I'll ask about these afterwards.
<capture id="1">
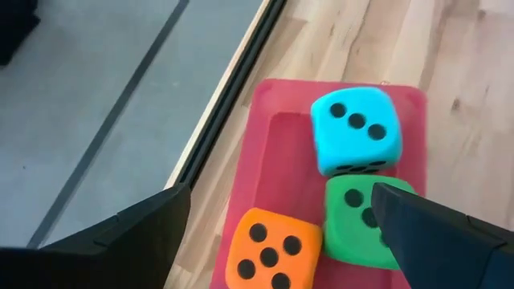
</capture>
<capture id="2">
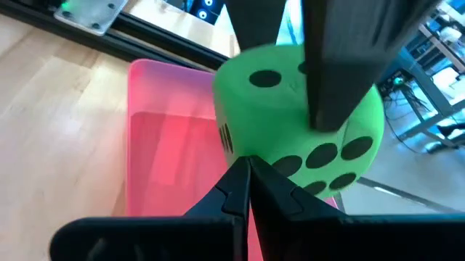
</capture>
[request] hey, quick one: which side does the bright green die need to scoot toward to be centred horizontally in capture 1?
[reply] left
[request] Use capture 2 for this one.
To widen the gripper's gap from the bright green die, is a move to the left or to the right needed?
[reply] left
